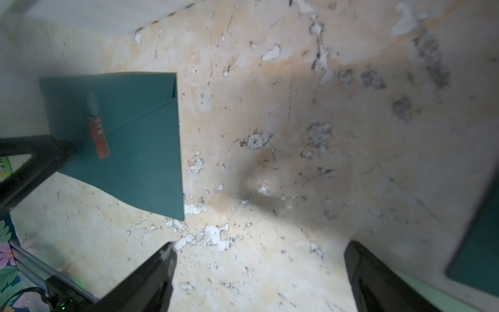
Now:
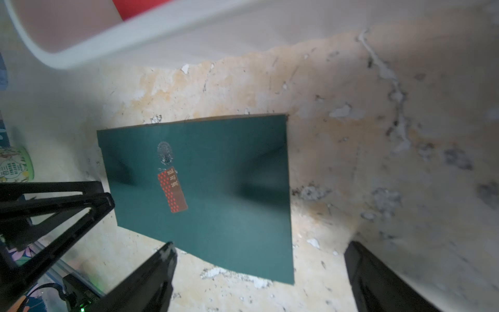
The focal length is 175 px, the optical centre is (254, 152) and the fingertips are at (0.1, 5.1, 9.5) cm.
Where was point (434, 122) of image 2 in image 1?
[349, 48]
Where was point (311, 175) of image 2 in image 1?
[254, 123]
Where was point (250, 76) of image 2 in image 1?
[193, 34]
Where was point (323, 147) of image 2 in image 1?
[261, 92]
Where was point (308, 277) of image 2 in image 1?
[264, 228]
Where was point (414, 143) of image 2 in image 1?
[335, 72]
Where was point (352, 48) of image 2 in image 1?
out of view
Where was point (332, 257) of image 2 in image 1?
[281, 203]
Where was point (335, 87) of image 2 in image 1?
[265, 30]
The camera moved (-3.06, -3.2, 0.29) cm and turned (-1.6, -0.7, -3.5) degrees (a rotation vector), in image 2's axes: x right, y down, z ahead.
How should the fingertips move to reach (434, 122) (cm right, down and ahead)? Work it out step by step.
Match in image 1: (349, 48)
Lens distortion: small
Corrected for the turn = (349, 48) rotated by (1.6, 0.7, 3.5) degrees = (360, 47)
Disparity in y = 47 - 122 = -75 px
Pixels from centre = 47 - 152 = -105 px
Depth = (focal length * move down - pixels from centre * move ahead) / disparity = (175 * (-3.2) - (-105) * 0.29) / (-75) = (-560 - (-30.45)) / (-75) = -529.55 / (-75) = 7.1 cm
Right of the camera = (x - centre x) * depth / focal length = (434 - 254) * 7.1 / 175 = 7.3 cm
Down from the camera = (y - centre y) * depth / focal length = (122 - 152) * 7.1 / 175 = -1.2 cm
Offset = (right, down, depth) - fingertips = (7.3, -1.2, 7.1) - (0.1, 5.1, 9.5) = (7.2, -6.3, -2.4) cm
Would closing now pinch that exact spot? no
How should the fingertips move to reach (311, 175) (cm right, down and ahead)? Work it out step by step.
Match in image 1: (254, 123)
Lens distortion: small
Corrected for the turn = (254, 123) rotated by (1.6, 0.7, 3.5) degrees = (258, 118)
Disparity in y = 118 - 175 = -57 px
Pixels from centre = 118 - 152 = -34 px
Depth = (focal length * move down - pixels from centre * move ahead) / disparity = (175 * (-3.2) - (-34) * 0.29) / (-57) = (-560 - (-9.86)) / (-57) = -550.14 / (-57) = 9.7 cm
Right of the camera = (x - centre x) * depth / focal length = (311 - 254) * 9.7 / 175 = 3.2 cm
Down from the camera = (y - centre y) * depth / focal length = (175 - 152) * 9.7 / 175 = 1.3 cm
Offset = (right, down, depth) - fingertips = (3.2, 1.3, 9.7) - (0.1, 5.1, 9.5) = (3.1, -3.8, 0.2) cm
Would closing now pinch that exact spot? no
